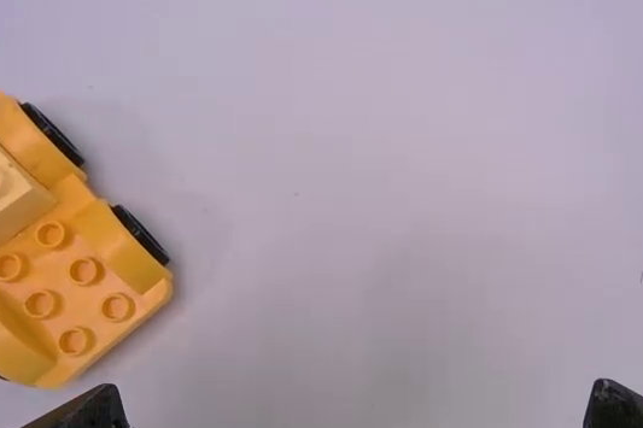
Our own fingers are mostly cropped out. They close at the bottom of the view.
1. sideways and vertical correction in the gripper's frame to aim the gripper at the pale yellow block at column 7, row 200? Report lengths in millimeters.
In the end effector's frame, pointing the fingers straight at the pale yellow block at column 7, row 200 calls for a shift of 103 mm to the left and 22 mm up.
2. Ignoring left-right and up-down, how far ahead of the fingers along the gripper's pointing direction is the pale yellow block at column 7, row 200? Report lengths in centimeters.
The axial distance from the jaws to the pale yellow block at column 7, row 200 is 5.8 cm.
